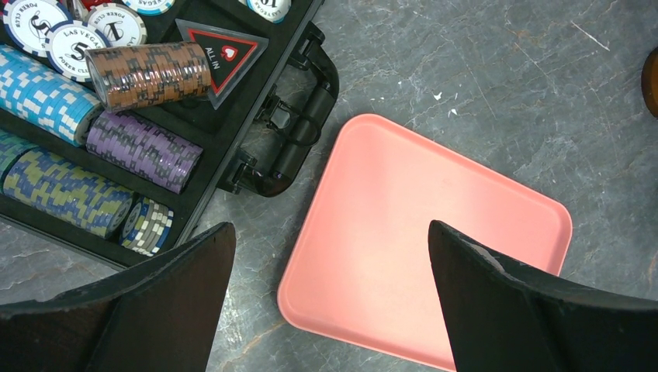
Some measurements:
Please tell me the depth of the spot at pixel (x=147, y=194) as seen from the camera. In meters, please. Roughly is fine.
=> I'd say 0.25 m.
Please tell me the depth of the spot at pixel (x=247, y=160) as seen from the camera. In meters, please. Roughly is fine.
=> I'd say 0.27 m.
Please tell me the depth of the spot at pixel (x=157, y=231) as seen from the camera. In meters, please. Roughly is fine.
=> I'd say 0.24 m.
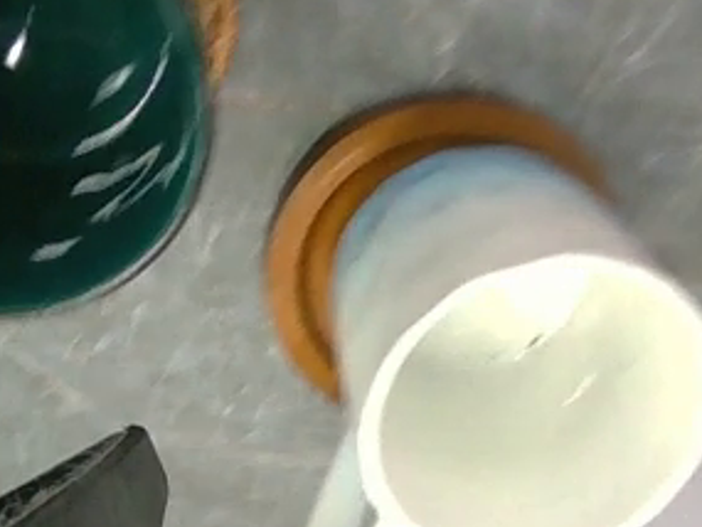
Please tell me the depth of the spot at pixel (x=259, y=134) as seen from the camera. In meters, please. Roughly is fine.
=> I'd say 0.31 m.
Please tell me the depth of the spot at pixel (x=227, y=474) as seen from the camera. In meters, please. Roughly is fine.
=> I'd say 0.36 m.
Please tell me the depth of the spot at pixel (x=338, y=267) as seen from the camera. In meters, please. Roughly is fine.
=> I'd say 0.30 m.
